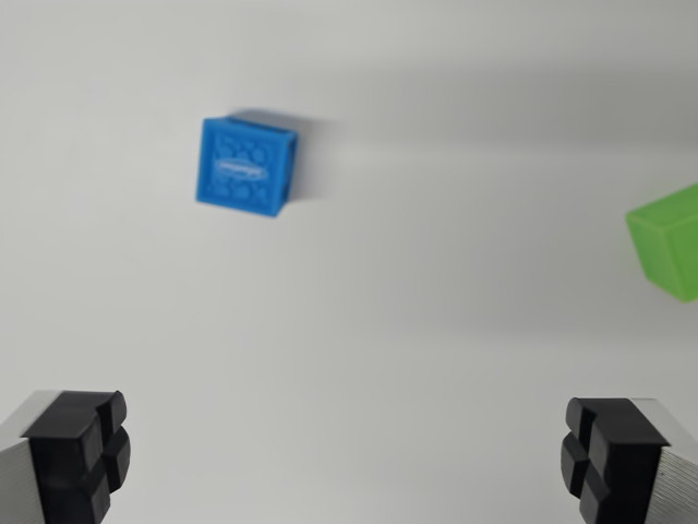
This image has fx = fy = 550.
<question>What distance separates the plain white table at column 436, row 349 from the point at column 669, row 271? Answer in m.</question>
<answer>about 0.172 m</answer>
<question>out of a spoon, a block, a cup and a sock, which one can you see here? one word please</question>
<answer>block</answer>
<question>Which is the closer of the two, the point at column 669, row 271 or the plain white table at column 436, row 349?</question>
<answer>the point at column 669, row 271</answer>
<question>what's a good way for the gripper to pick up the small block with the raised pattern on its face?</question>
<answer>grip it by two opposite sides</answer>
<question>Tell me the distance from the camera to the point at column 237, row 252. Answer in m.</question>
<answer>about 0.421 m</answer>
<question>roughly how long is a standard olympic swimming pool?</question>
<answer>about 50 metres</answer>
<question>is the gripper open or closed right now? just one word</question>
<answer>open</answer>
